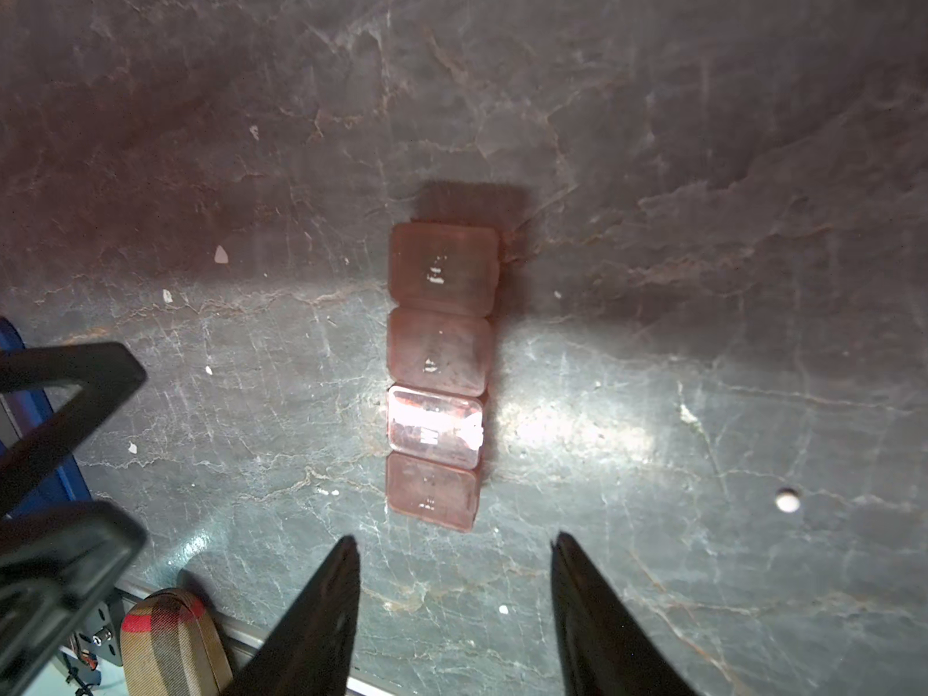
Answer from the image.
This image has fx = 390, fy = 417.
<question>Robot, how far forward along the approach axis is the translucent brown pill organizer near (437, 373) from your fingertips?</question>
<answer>Looks like 6.6 centimeters.</answer>
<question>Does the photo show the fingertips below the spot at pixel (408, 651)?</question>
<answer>No.</answer>
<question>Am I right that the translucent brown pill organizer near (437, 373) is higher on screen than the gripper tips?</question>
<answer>Yes.</answer>
